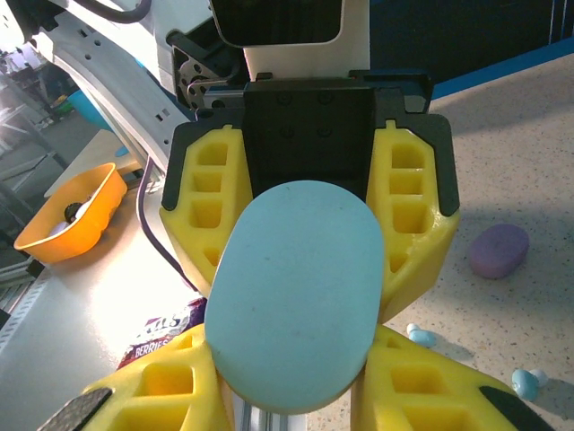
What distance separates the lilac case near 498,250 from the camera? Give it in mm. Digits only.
333
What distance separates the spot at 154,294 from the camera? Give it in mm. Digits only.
514
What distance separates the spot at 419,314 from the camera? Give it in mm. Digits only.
343
